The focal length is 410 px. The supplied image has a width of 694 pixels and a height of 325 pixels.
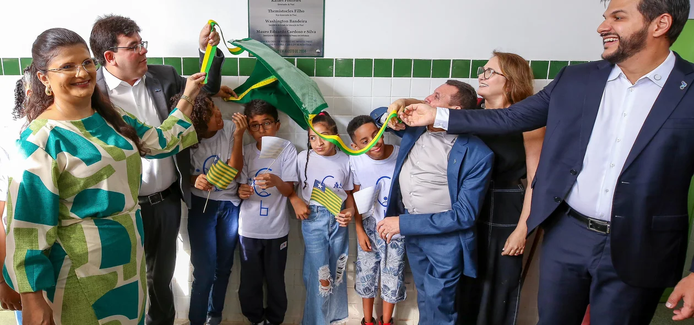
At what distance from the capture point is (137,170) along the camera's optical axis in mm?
1693

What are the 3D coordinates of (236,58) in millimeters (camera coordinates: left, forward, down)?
(698, 2580, -656)

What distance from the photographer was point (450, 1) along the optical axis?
2.49 metres

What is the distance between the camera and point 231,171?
90.0 inches

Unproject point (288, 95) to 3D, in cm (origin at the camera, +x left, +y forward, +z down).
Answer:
(36, 249, -41)

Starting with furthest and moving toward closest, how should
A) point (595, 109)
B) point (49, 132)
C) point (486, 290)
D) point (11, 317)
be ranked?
point (11, 317) > point (486, 290) > point (595, 109) > point (49, 132)

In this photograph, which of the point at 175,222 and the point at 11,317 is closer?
the point at 175,222

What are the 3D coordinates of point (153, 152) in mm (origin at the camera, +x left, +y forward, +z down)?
(856, 1814, -43)

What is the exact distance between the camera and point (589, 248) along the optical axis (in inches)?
67.4

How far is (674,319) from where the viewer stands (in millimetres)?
1571

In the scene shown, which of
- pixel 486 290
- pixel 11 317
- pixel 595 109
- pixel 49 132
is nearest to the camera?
pixel 49 132

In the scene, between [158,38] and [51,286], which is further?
[158,38]

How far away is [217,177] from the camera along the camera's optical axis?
2262mm

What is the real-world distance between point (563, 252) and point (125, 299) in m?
1.85

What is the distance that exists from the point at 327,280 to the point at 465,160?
1137 mm

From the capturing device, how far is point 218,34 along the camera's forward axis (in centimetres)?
222

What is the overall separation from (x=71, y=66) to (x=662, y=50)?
7.24 ft

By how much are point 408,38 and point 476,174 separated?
3.22ft

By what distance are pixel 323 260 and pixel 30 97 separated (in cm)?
168

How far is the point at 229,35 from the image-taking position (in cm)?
253

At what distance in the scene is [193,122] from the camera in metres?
2.34

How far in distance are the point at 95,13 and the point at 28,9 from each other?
0.41 meters
